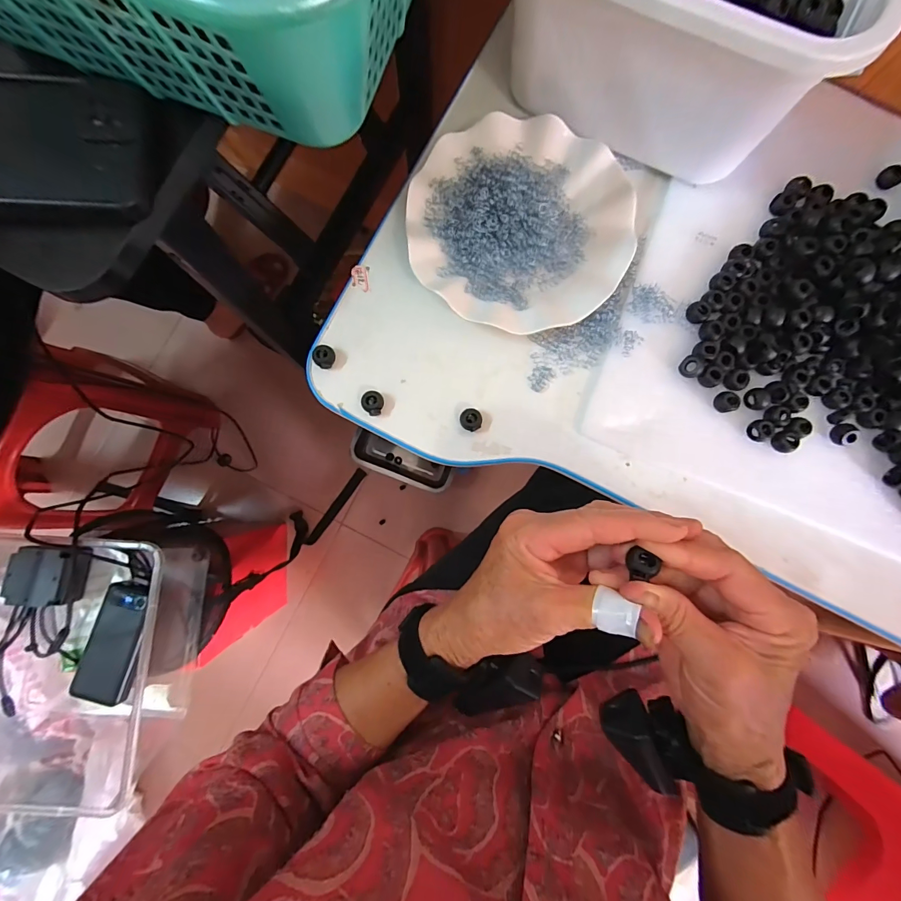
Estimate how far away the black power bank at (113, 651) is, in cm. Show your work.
Edge pixels: (137, 581), (96, 704)
Physical size: about 18.6 cm
Size in pixels = sqrt((137 - 96)^2 + (704 - 581)^2) = 130 px
Focal length: about 390 px
Distance = focal length * physical size / size in pixels = 390 * 18.6 / 130 = 55.8 cm
